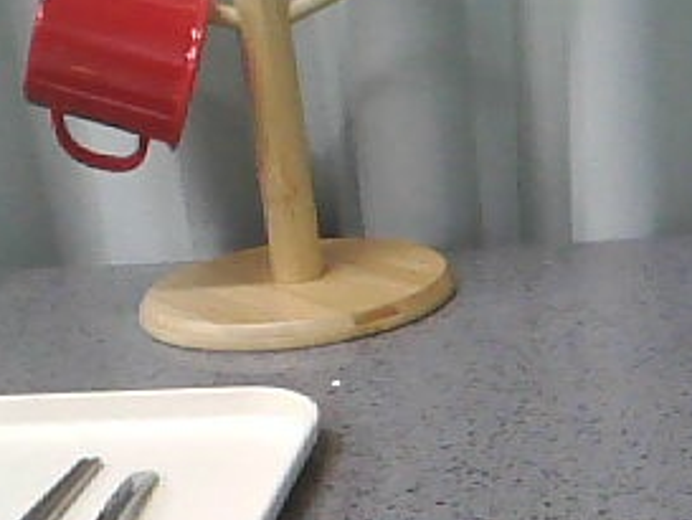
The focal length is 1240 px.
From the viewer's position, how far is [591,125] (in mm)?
648

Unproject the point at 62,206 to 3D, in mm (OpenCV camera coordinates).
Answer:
(-159, -29, 731)

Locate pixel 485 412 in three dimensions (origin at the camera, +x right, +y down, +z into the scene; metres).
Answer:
(0.051, 0.056, 0.451)

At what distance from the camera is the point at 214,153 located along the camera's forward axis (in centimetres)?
70.1

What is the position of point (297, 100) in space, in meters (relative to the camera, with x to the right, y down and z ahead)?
(-0.022, -0.073, 0.586)

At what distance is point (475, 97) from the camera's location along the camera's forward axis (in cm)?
66.9

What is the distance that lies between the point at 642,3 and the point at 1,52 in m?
0.347

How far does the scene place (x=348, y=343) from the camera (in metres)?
0.542

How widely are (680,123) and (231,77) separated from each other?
0.241 metres

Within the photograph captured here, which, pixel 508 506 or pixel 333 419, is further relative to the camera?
pixel 333 419

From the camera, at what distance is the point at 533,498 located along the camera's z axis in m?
0.380

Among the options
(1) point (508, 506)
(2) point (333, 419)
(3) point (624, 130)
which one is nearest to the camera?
(1) point (508, 506)

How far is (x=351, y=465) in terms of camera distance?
0.421 meters

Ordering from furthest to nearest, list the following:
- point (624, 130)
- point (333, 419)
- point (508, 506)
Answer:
point (624, 130), point (333, 419), point (508, 506)

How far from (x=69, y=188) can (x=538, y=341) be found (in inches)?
12.61

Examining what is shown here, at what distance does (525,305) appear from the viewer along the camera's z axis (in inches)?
22.30

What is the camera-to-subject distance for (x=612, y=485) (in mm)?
383

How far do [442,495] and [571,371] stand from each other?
11.2cm

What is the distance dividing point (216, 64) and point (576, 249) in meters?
0.217

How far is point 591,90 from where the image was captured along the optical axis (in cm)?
64.3

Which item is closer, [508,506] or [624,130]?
[508,506]

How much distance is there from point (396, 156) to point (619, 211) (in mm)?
123
